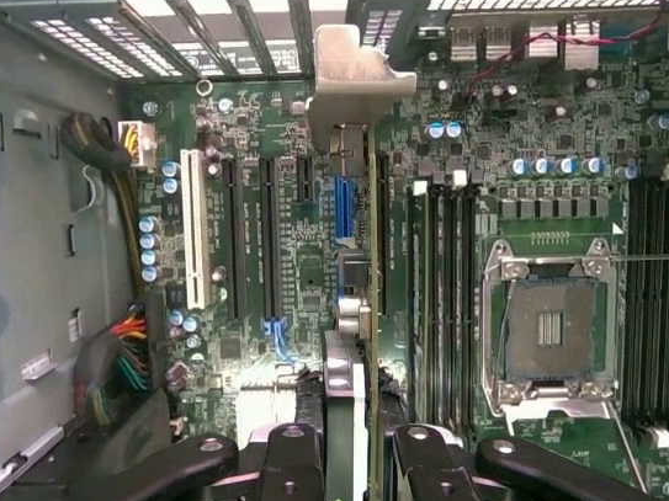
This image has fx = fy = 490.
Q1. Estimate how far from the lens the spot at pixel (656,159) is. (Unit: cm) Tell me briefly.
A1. The depth of the spot at pixel (656,159) is 26.5cm.

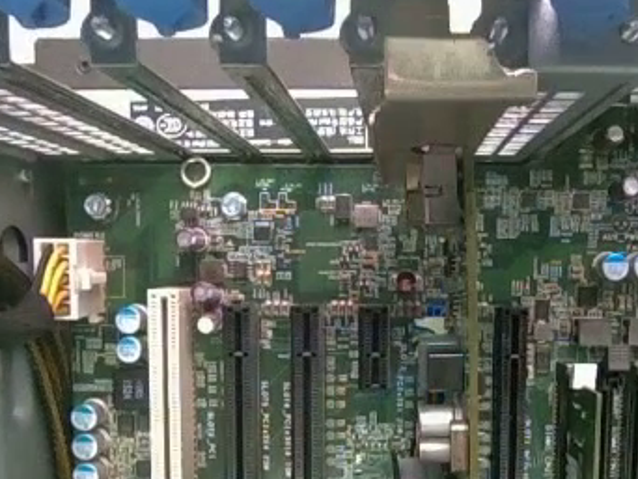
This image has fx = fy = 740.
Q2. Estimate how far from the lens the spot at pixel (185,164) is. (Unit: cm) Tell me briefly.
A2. The depth of the spot at pixel (185,164) is 23.1cm.

